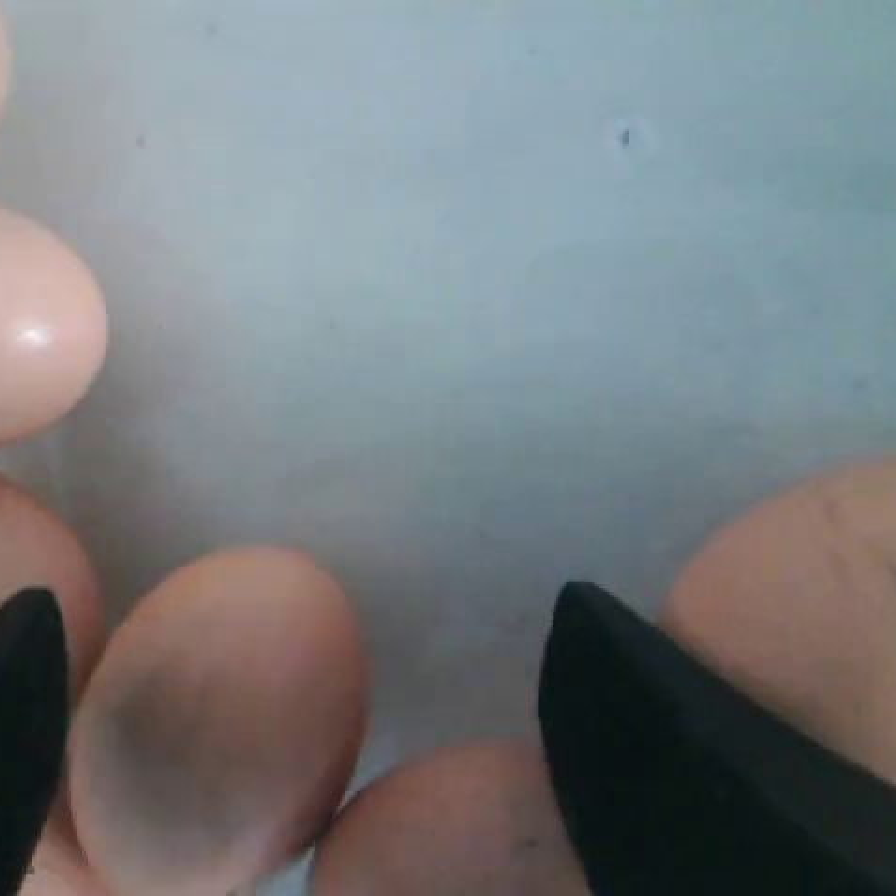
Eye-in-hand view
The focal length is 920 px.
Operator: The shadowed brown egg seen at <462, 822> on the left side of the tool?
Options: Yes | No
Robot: No
